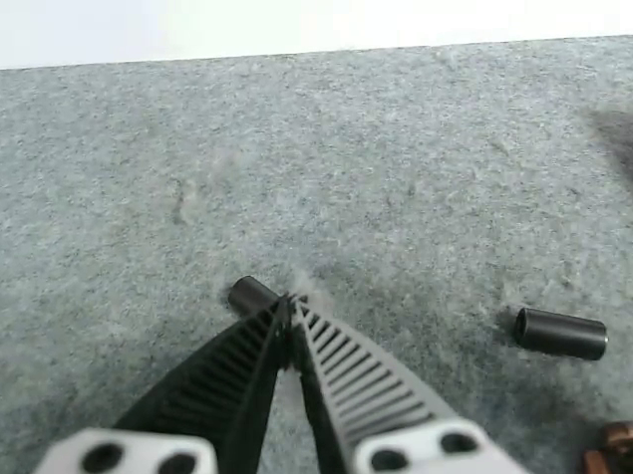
- Let me know the depth of the black sleeve at [251, 294]. A rough figure will do. Don't use digits.
- eight inches
- Work out how far the black sleeve at [251, 294] is from pixel [441, 326]. A rough figure will do. Don't use digits.
- four inches
- how far away is pixel [372, 302] from the camera in this shot
A rough figure will do. Don't use digits.
- nine inches
